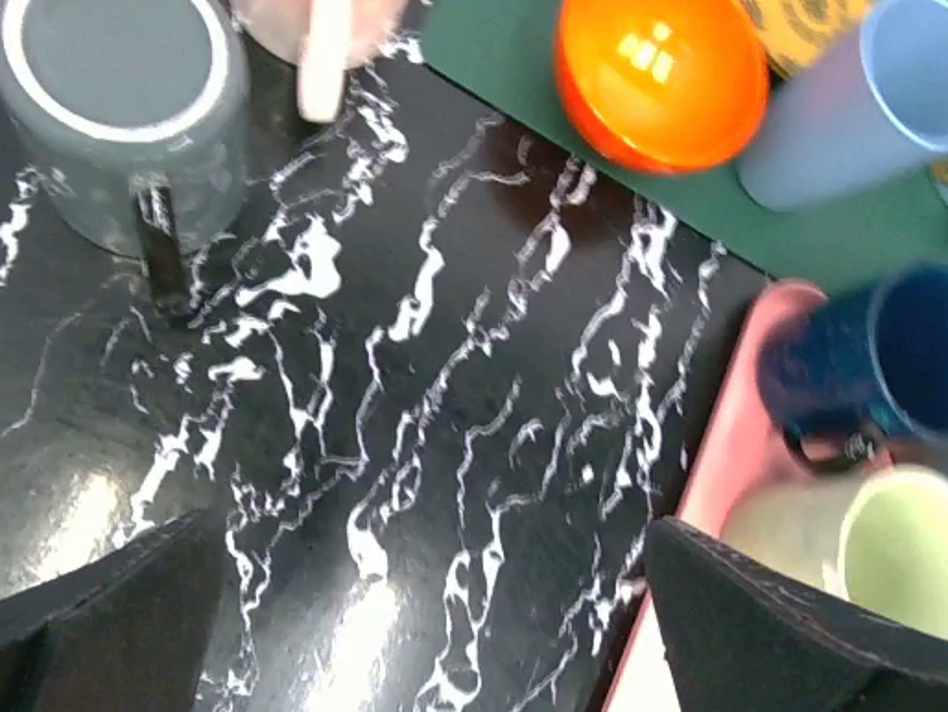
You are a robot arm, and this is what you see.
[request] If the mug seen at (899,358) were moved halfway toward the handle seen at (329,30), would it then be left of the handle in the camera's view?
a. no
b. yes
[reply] a
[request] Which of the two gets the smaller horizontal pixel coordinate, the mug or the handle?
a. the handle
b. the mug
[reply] a
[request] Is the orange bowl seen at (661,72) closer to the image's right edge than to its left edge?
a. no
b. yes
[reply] b
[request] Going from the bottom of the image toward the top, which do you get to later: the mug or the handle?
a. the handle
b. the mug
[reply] a
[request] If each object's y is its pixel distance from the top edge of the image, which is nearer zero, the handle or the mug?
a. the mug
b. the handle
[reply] b
